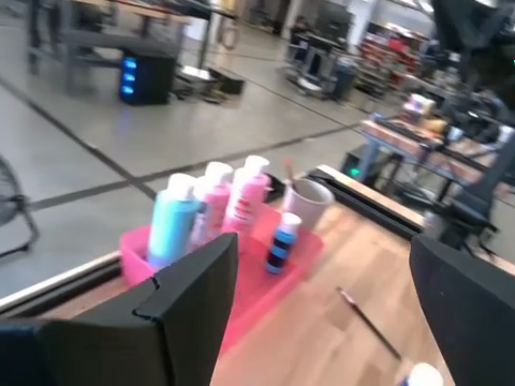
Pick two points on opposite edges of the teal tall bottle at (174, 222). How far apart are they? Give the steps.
Real size ~ 4.6 cm
Endpoints: (153, 216), (192, 227)
Size in pixels = sqrt((192 - 153)**2 + (227 - 216)**2) = 41 px
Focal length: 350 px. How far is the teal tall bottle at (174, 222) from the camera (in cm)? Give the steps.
Depth = focal length * real size / size in pixels = 350 * 4.6 / 41 = 39.3 cm
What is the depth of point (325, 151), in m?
3.907
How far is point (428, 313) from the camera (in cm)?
9.4
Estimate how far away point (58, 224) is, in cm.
168.8
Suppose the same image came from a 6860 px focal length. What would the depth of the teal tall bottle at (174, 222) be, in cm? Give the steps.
Depth = focal length * real size / size in pixels = 6860 * 4.6 / 41 = 769.7 cm
